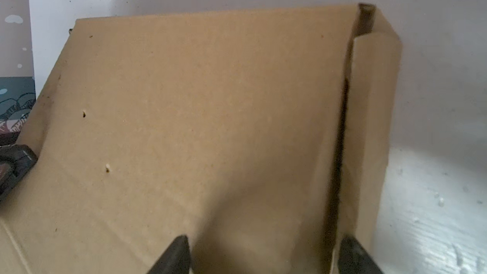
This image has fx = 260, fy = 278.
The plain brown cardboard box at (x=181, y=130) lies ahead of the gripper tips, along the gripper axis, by 4.0 centimetres.
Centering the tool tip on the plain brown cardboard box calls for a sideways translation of 3.6 centimetres left.
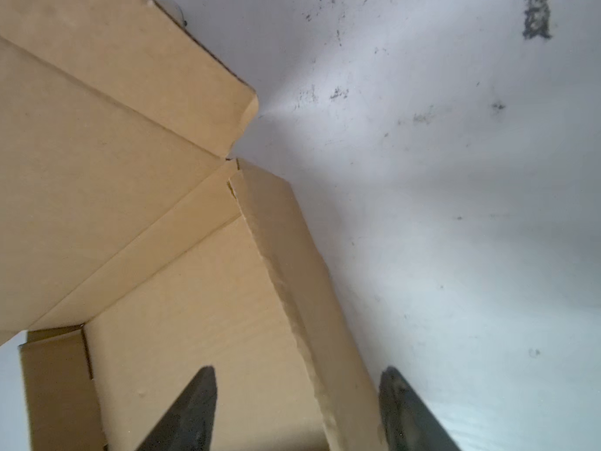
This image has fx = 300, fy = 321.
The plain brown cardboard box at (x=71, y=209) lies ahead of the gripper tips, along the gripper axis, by 6.3 centimetres.
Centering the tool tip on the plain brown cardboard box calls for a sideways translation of 10.4 centimetres left.
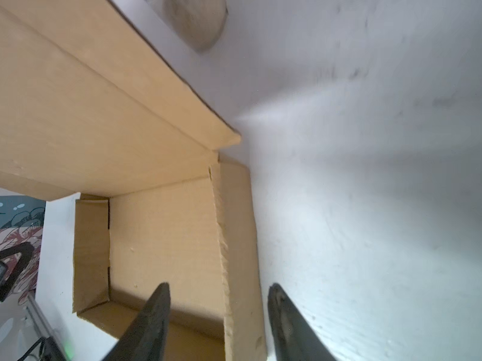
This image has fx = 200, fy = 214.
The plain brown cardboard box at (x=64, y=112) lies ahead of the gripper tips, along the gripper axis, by 5.5 centimetres.
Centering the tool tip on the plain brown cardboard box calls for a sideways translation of 8.4 centimetres left.
